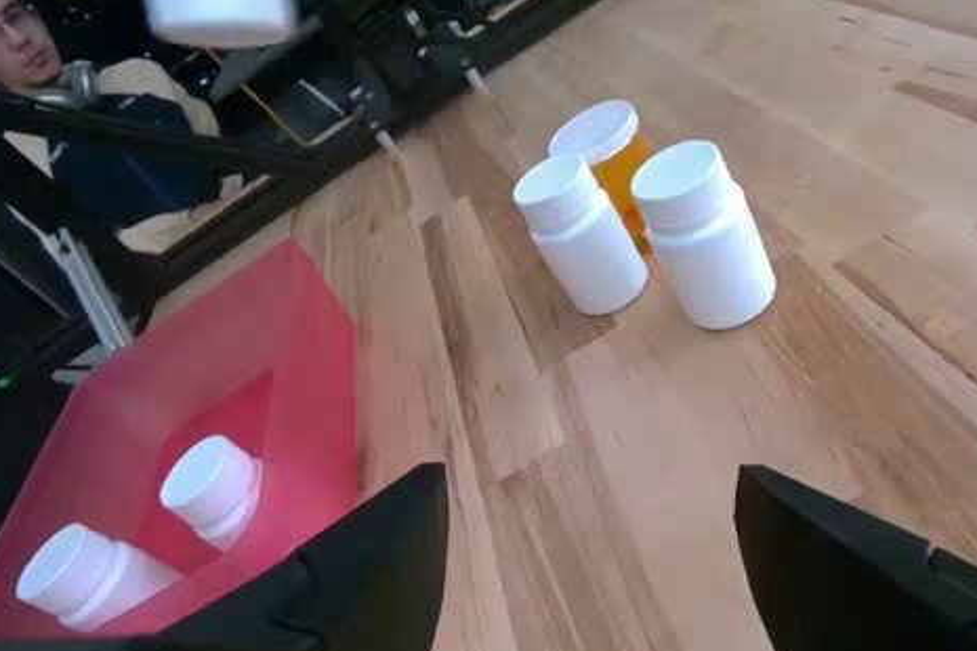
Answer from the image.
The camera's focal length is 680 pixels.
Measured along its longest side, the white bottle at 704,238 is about 7.6cm.
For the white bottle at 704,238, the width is 3.7cm.
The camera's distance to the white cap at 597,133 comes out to 31.9cm.
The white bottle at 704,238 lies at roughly 25.7cm from the camera.
